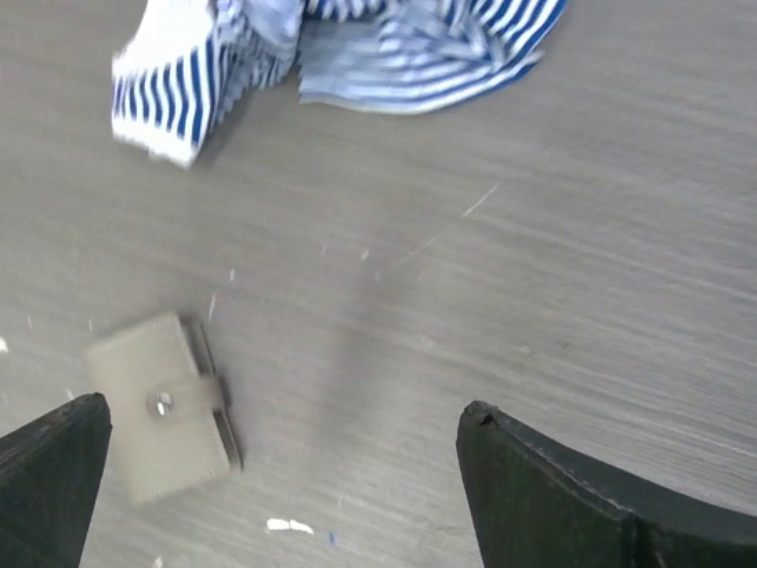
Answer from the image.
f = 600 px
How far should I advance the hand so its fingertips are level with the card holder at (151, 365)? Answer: 0.143 m
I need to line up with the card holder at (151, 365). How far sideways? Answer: 0.084 m to the left
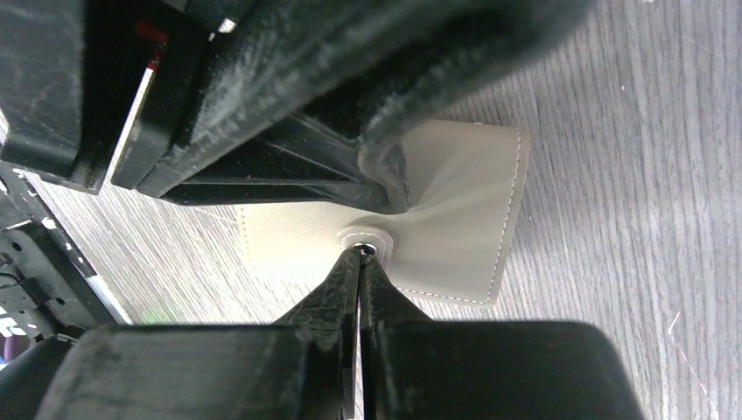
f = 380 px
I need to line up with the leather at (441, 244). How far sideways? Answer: 0.030 m to the right
